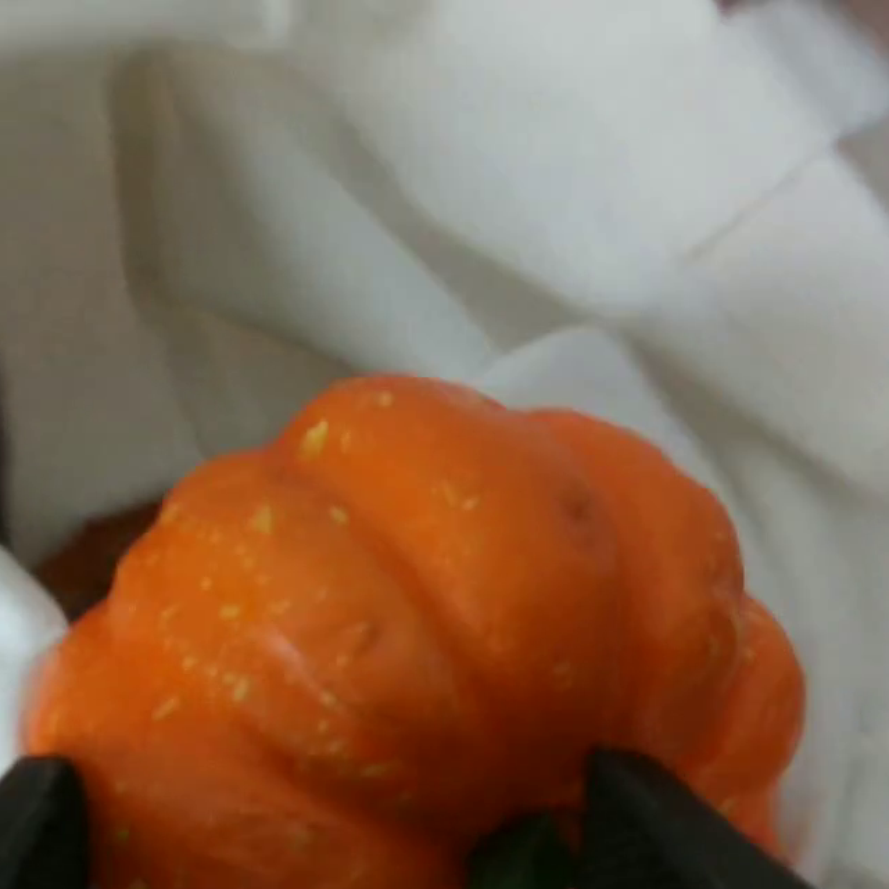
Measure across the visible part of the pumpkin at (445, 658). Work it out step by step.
Actual size ~ 6.8 cm
Opposite edges: (90, 802), (736, 541)
Apparent size = sqrt((736 - 90)**2 + (802 - 541)**2) = 697 px
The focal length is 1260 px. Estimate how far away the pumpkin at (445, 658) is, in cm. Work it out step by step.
Depth = focal length * actual size / apparent size = 1260 * 6.8 / 697 = 12.3 cm
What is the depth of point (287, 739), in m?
0.11
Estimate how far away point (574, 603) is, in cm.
11.2
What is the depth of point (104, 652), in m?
0.12
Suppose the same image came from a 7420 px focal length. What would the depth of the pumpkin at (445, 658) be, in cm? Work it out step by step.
Depth = focal length * actual size / apparent size = 7420 * 6.8 / 697 = 72.4 cm
